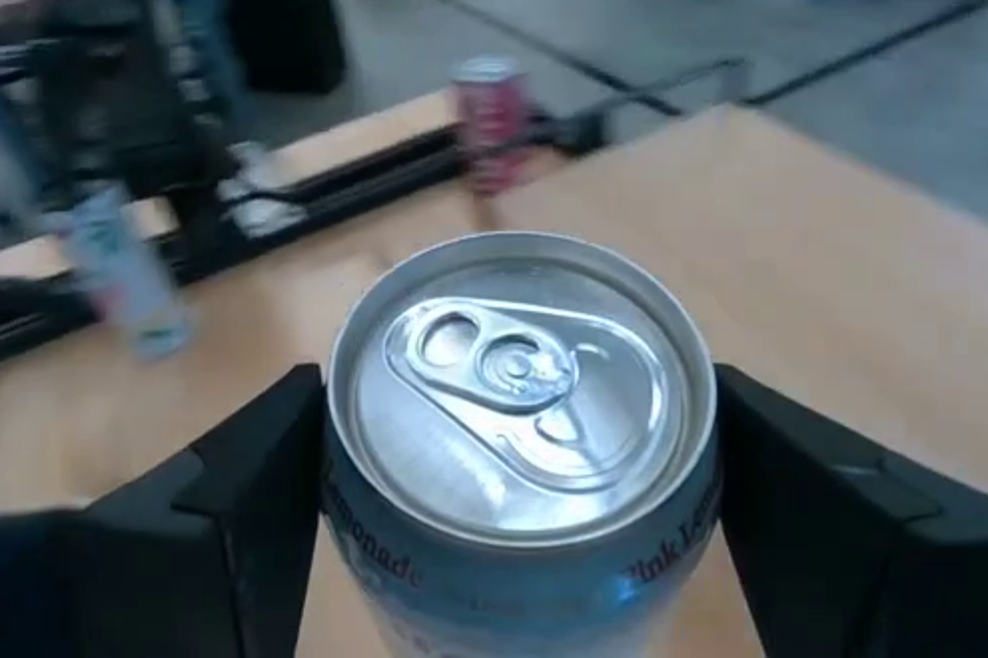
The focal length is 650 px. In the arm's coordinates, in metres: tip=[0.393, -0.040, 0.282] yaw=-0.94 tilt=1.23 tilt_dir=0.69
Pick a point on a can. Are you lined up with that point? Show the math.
Can: at (521, 485)
Spot straight below the gripper: (517, 411)
Error right in the picture ≈ 0.001 m
Error up in the picture ≈ -0.023 m
Picture right, in the arm's axes = (cos(yaw), sin(yaw)) = (cos(-0.94), sin(-0.94)) = (0.590, -0.808)
Picture up, in the arm's axes = (-sin(yaw), cos(yaw)) = (0.808, 0.590)
Move = error right * picture right + error up * picture up = 0.001 * (0.590, -0.808) + (-0.023) * (0.808, 0.590) = (-0.018, -0.014) m
Goal = tip + move = (0.393, -0.040) + (-0.018, -0.014) = (0.375, -0.054) m
Length of the move = sqrt((-0.018)^2 + (-0.014)^2) = 0.023 m
Lined up (within 0.02 m)? 0.023 >= 0.02, so no
